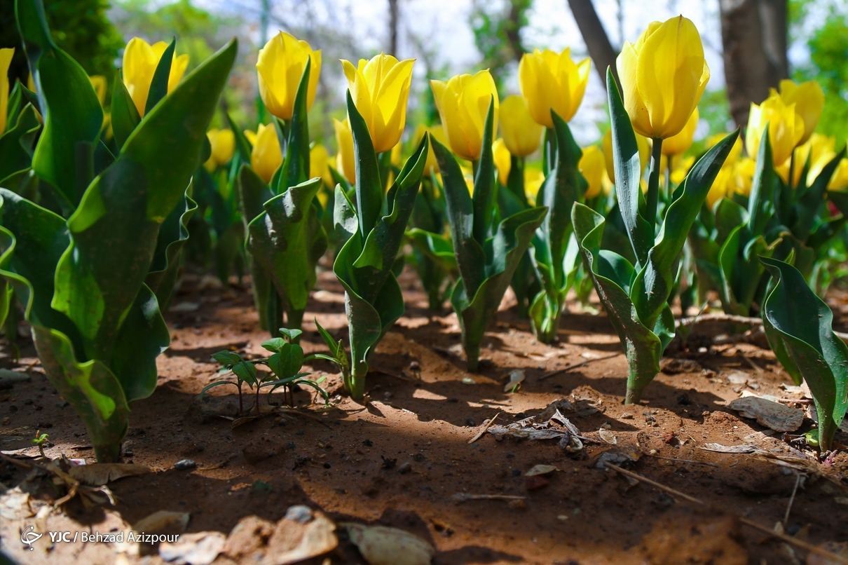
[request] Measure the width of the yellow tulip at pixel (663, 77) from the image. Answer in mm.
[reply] Around 50 millimetres, I'd say.
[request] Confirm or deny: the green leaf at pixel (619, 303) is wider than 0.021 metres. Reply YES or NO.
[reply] YES
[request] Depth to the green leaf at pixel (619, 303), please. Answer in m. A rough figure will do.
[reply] About 0.45 metres.
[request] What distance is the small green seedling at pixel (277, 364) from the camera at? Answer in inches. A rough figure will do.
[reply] The small green seedling at pixel (277, 364) sits about 17 inches away.
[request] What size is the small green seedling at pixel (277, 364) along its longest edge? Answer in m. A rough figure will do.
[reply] It's about 0.08 metres long.
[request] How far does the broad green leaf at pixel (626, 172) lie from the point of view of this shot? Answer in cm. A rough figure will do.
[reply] 45 centimetres, roughly.
